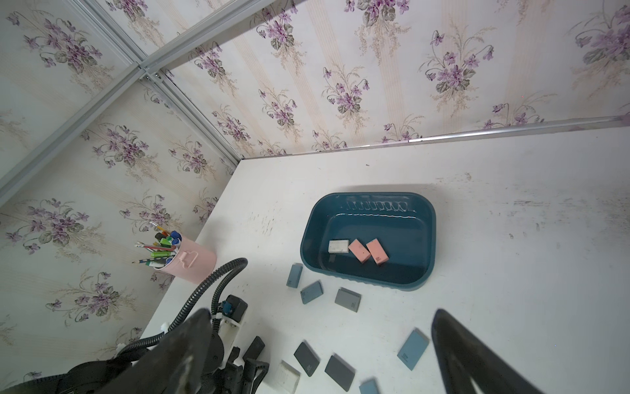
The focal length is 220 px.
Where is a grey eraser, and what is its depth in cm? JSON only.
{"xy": [348, 298], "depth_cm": 41.1}
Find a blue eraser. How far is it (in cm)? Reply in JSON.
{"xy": [410, 353], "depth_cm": 33.1}
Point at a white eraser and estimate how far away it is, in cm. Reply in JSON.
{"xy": [338, 245], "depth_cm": 47.6}
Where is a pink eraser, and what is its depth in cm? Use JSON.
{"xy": [375, 248], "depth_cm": 43.7}
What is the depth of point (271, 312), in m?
0.473
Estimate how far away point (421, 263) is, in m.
0.394
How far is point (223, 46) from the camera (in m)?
0.554
